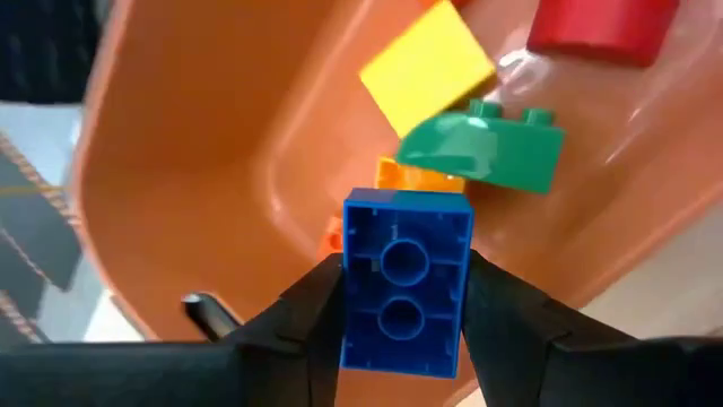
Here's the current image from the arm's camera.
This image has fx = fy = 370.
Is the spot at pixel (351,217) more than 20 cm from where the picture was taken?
No.
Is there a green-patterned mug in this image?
No.
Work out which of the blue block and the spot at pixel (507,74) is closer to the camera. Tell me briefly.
It's the blue block.
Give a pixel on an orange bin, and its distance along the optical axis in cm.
(215,158), 15.4 cm
